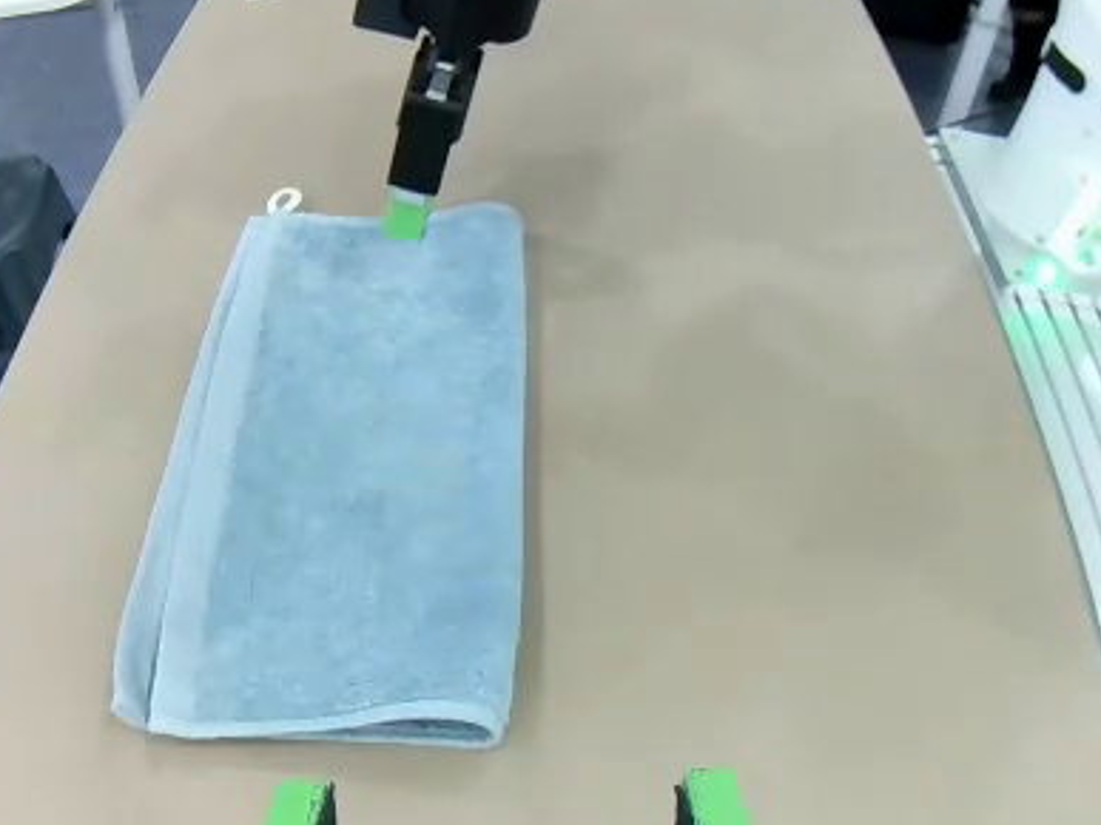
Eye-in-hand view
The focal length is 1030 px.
**In which direction, left or right, would the towel at (328,576) need to slide to be horizontally centred in this wrist-camera image?**
right

**Is the towel at (328,576) too wide to fit in the gripper, which opens to 40cm? Answer yes or no.**
no

